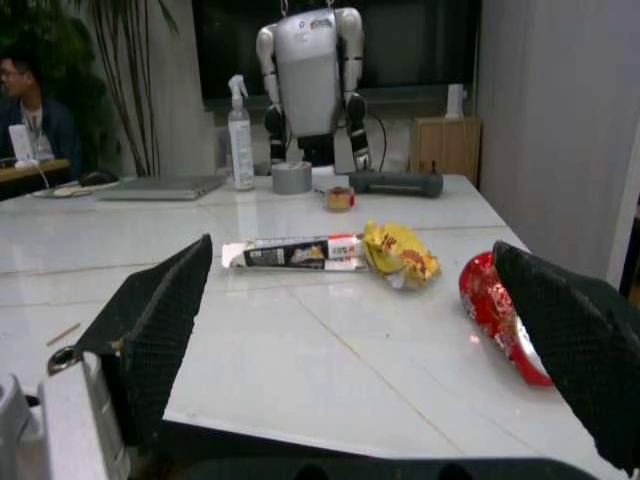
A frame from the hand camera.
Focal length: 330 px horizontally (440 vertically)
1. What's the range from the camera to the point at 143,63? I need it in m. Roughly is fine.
I'd say 2.56 m.
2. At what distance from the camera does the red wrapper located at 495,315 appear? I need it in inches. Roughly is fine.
The depth is 12 in.
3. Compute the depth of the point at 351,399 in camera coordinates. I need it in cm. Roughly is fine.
It's 26 cm away.
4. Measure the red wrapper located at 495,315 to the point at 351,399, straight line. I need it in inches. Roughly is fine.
Best guess: 6 in.
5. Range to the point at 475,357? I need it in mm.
Somewhere near 292 mm.
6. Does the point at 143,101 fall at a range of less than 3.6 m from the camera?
Yes.
